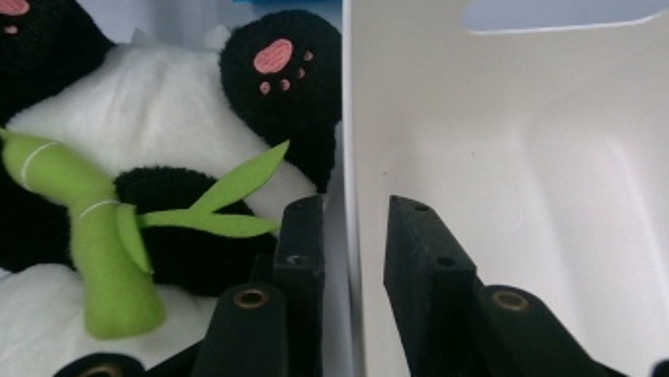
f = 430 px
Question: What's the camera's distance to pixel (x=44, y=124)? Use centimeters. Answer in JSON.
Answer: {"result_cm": 15.6}

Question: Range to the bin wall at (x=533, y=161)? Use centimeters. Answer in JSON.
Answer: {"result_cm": 23.4}

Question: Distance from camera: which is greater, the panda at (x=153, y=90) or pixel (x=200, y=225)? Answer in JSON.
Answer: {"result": "panda at (x=153, y=90)"}

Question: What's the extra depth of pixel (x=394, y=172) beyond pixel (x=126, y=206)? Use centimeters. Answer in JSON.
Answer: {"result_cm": 10.7}

